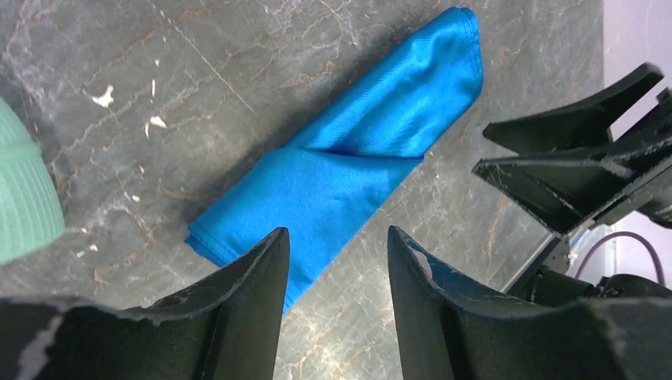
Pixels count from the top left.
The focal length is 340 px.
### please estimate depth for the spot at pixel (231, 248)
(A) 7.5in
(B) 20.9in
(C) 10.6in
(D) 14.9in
(A) 7.5in

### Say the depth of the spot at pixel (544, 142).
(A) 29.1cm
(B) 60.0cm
(A) 29.1cm

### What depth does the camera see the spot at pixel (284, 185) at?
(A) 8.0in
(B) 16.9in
(A) 8.0in

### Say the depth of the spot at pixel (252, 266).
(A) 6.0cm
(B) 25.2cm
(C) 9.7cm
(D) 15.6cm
(C) 9.7cm

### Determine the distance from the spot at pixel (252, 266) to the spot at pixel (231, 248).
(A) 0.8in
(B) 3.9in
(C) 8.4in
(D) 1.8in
(B) 3.9in

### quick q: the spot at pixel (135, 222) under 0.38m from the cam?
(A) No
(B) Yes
(B) Yes

